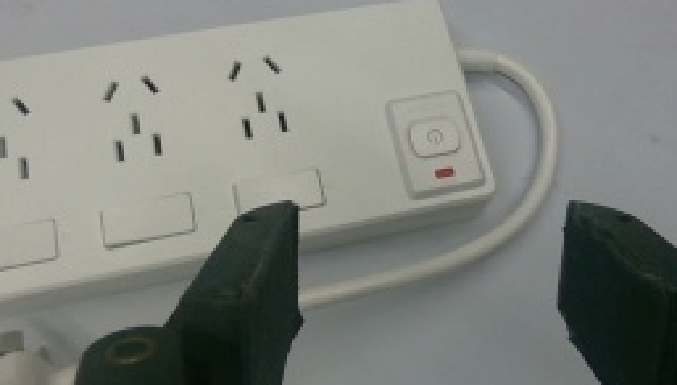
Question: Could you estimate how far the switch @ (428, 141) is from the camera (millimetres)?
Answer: Roughly 201 millimetres

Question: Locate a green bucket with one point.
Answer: No green bucket in this image

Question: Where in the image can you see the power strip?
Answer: (148, 143)

